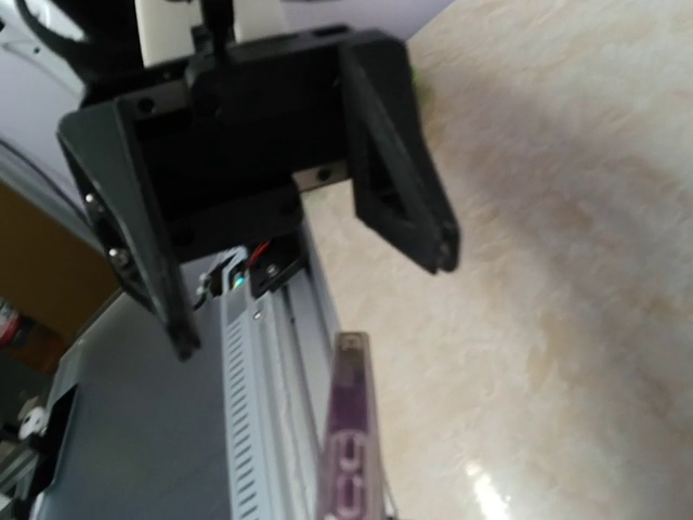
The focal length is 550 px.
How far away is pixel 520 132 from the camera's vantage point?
418 mm

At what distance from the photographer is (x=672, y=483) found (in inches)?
8.05

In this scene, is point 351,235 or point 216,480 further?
point 351,235

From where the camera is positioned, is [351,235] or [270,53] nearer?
[270,53]

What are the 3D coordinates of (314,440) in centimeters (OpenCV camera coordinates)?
(-1.8, 12.3, 36.6)

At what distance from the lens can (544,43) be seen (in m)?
0.470

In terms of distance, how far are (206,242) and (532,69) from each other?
0.377 meters

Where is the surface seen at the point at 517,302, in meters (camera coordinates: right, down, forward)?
(0.106, 0.026, 0.324)

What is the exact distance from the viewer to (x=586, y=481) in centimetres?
23.2

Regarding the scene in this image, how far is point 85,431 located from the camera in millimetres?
641

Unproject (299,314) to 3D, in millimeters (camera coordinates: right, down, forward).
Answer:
(-36, 47, 472)

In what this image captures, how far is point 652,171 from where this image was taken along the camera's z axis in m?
0.308

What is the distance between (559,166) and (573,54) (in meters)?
0.132

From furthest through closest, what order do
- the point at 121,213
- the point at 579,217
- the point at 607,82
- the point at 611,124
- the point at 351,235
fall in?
1. the point at 351,235
2. the point at 607,82
3. the point at 611,124
4. the point at 579,217
5. the point at 121,213

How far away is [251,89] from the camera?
0.554ft

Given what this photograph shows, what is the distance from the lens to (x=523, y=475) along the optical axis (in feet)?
0.838

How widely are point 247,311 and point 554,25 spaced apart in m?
0.402

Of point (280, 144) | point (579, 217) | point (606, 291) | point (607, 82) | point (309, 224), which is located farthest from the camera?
point (309, 224)

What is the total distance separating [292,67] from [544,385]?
0.207 metres

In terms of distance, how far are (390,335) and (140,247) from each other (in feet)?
0.900

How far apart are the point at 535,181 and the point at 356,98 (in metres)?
0.243

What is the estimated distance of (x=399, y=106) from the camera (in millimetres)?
153

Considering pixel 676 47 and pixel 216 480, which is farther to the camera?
pixel 216 480
